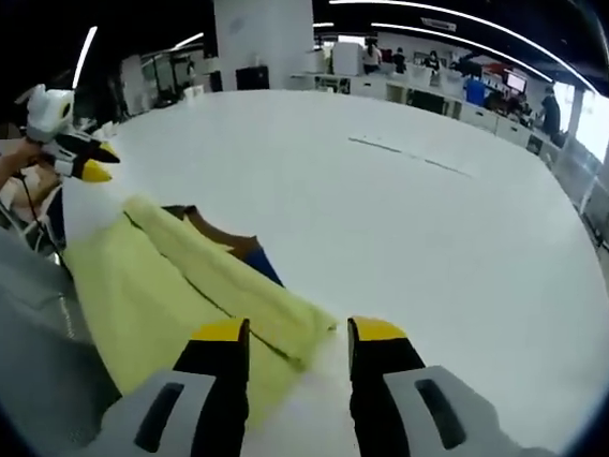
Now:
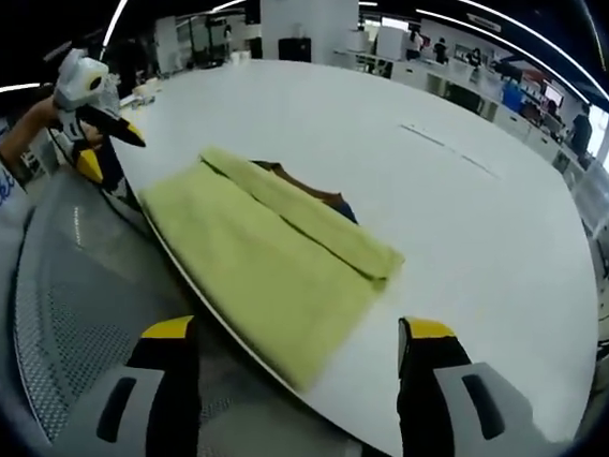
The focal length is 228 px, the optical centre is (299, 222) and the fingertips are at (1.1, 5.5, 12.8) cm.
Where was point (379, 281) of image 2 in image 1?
[296, 361]
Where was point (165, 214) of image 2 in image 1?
[80, 277]
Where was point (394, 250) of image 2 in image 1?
[319, 311]
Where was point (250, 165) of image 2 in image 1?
[159, 213]
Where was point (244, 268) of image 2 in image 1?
[140, 342]
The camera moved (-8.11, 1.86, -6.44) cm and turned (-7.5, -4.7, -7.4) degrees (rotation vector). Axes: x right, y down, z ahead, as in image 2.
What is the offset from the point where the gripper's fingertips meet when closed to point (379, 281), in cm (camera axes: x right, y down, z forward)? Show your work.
Same point in image 1: (296, 361)
Lens distortion: too large to triangulate
Depth: about 22.1 cm
Right of the camera: about 8.3 cm
Down from the camera: about 6.2 cm
Offset = (right, down, depth) - fingertips = (8.3, 6.2, 22.1) - (1.1, 5.5, 12.8) = (7.2, 0.7, 9.3) cm
Between the fingers? no
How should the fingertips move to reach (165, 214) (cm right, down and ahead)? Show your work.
Same point in image 1: (80, 277)
Lens distortion: too large to triangulate
Depth: about 27.8 cm
Right of the camera: about -18.6 cm
Down from the camera: about -1.2 cm
Offset = (right, down, depth) - fingertips = (-18.6, -1.2, 27.8) - (1.1, 5.5, 12.8) = (-19.7, -6.7, 15.0) cm
Between the fingers? no
